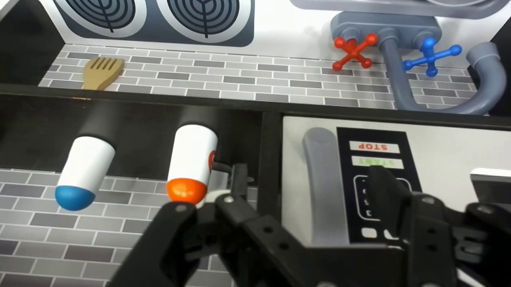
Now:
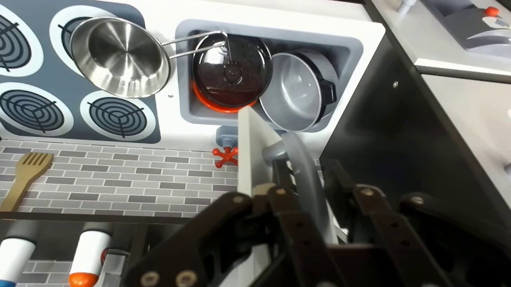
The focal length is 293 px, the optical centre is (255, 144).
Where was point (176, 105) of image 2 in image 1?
out of view
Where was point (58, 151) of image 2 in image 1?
[128, 57]
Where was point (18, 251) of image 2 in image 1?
[96, 153]
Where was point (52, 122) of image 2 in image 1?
[121, 15]
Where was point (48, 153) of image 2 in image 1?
[117, 58]
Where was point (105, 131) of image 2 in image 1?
[184, 27]
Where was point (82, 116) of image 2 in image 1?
[158, 4]
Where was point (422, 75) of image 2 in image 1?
out of view
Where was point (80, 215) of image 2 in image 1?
[178, 96]
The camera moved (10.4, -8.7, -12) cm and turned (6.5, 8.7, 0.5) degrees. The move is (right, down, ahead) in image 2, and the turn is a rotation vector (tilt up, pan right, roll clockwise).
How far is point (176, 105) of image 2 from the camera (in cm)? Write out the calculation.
In image 1: out of view, so can't triangulate
Estimated depth ≈ 46.8 cm
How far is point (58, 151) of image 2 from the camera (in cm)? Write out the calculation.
In image 1: (128, 57)
Lens distortion: small
Corrected for the turn = (128, 57) rotated by (-6.5, -8.7, -0.5) degrees = (75, 88)
Shift in y = 88 − 151 = -63 px
Pixels from centre = 88 − 144 = -56 px
Depth = (focal length × move down − pixels from centre × move ahead) ÷ shift = (293 × (-8.7) − (-56) × (-12)) ÷ (-63) = (-2549.1 − 672) ÷ (-63) = -3221.1 ÷ (-63) = 51.1 cm
